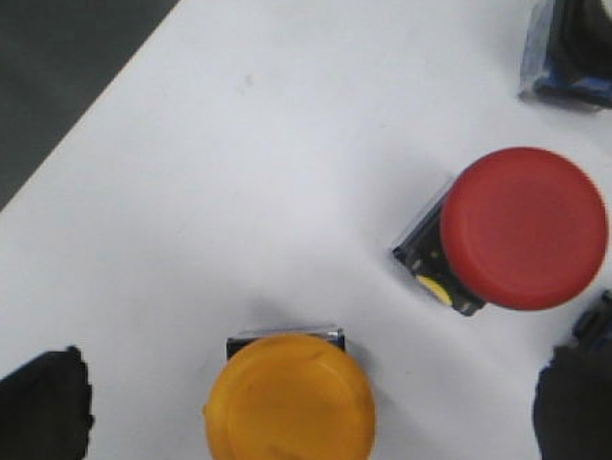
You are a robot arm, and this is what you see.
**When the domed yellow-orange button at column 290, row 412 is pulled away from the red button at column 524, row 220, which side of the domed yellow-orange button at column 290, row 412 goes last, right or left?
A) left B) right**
B

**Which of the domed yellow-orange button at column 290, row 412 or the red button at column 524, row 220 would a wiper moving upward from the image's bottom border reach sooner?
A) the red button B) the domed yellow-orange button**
B

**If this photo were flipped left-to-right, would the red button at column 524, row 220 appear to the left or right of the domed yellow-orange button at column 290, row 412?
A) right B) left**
B

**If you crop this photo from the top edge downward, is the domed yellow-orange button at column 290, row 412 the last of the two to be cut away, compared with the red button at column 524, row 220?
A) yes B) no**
A

